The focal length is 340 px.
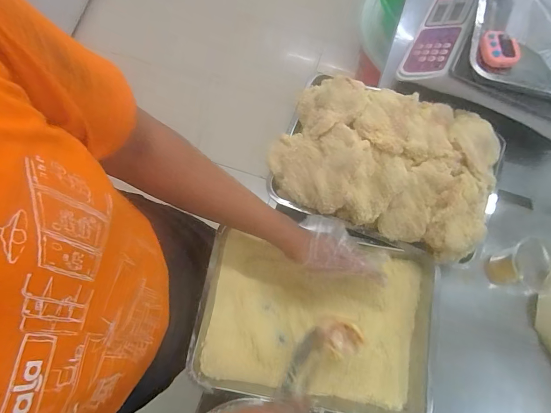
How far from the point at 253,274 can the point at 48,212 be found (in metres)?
0.411

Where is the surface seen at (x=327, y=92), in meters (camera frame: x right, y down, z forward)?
(0.094, -0.206, 0.622)

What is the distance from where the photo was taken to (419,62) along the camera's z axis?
68.0 centimetres

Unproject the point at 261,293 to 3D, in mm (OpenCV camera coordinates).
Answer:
(-25, 154, 606)

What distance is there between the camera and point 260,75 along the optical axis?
2.406 m

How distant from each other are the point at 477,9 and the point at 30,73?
2.522ft

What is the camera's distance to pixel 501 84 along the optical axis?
1.949 feet

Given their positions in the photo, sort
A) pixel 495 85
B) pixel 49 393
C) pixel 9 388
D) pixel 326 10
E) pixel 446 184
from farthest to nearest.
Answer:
pixel 326 10
pixel 495 85
pixel 446 184
pixel 49 393
pixel 9 388

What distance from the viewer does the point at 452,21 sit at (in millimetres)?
695

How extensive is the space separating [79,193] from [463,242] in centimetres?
51.0

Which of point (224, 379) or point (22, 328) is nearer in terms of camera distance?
point (22, 328)

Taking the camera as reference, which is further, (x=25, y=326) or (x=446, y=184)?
(x=446, y=184)

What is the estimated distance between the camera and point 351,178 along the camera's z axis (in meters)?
0.546

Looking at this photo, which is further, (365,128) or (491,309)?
(491,309)

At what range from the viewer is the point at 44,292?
0.234 meters

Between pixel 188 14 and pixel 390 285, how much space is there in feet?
7.575

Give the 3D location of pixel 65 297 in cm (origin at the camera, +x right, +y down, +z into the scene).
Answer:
(-15.4, 6.7, 25.2)

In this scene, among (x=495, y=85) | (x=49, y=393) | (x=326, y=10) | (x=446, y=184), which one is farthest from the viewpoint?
(x=326, y=10)

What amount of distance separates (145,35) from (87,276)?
254.0 cm

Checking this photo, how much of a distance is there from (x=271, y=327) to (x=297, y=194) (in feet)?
0.769

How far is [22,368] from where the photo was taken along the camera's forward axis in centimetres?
22.3

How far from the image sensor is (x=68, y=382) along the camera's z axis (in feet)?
0.866

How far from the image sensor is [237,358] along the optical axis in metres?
0.571
